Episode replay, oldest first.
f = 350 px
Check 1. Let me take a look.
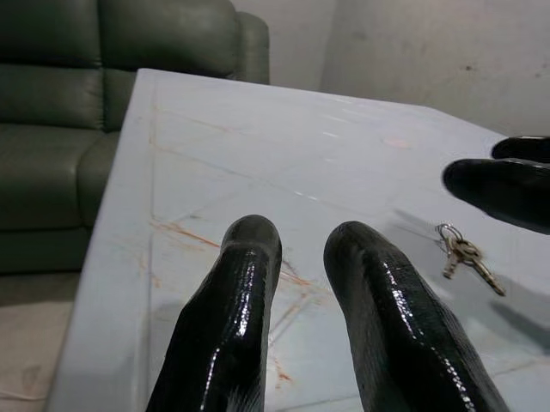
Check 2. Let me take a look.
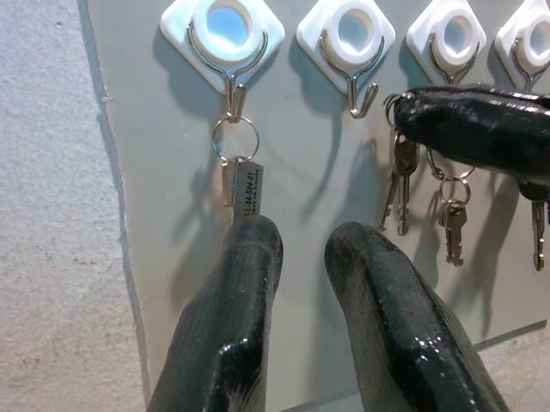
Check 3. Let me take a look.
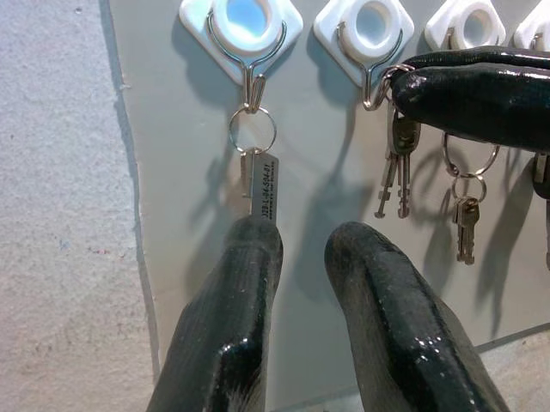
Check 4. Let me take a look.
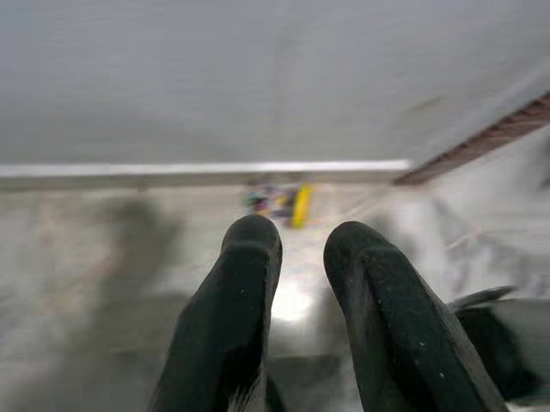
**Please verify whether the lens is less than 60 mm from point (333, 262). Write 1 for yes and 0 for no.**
0

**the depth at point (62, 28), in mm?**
230

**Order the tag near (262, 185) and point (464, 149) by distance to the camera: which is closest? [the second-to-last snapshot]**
tag near (262, 185)

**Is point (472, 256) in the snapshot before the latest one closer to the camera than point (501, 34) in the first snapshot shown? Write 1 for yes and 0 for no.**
1

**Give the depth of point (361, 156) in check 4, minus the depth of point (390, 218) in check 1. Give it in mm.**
268

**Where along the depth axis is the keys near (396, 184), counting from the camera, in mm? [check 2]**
195

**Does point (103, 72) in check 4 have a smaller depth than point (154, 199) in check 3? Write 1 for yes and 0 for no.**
0

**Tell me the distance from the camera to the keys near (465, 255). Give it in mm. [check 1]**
263

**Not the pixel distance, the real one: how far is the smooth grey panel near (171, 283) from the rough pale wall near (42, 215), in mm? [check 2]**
62

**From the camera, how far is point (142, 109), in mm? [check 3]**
146

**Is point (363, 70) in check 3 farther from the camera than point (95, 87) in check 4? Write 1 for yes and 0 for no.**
0

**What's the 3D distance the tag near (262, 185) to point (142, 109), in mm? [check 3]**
61

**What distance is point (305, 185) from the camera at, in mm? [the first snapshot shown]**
342

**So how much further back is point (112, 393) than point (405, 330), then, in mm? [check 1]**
75

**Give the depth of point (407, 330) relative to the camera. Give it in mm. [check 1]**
60

